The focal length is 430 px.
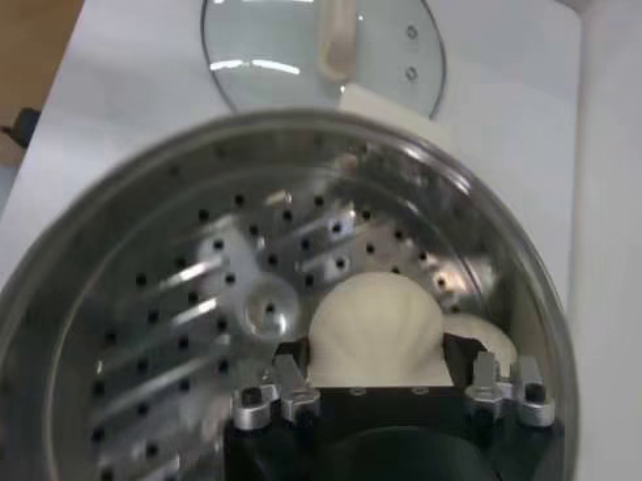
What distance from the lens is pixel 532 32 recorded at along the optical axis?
57.2cm

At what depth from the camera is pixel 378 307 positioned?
0.744ft

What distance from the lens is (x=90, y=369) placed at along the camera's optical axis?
10.07 inches

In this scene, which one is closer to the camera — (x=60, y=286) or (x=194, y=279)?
(x=60, y=286)

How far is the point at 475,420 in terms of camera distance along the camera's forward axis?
0.460ft

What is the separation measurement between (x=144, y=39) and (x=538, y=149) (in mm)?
474

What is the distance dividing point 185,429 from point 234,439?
0.452 feet

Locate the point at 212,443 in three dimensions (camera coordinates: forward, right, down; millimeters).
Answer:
(260, -64, 121)

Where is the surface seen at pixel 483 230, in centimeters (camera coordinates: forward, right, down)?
(26.6, 10.3, -0.6)

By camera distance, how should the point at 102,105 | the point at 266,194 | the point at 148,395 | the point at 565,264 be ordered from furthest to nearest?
the point at 565,264 > the point at 102,105 > the point at 266,194 > the point at 148,395

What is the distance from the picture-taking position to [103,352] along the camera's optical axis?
260mm

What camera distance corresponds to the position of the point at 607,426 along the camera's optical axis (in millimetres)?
414

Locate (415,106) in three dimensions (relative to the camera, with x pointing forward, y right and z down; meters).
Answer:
(0.508, 0.113, -0.159)

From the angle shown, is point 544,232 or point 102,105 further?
point 544,232

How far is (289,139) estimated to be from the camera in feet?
0.87

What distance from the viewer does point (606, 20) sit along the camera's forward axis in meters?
0.56

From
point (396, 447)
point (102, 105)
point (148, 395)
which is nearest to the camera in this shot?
point (396, 447)

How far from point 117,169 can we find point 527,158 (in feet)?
1.53

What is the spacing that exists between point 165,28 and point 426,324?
435 millimetres

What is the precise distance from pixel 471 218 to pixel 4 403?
0.846 feet

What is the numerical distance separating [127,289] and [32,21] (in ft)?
4.23

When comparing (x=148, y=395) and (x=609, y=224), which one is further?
(x=609, y=224)

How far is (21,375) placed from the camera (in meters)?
0.22
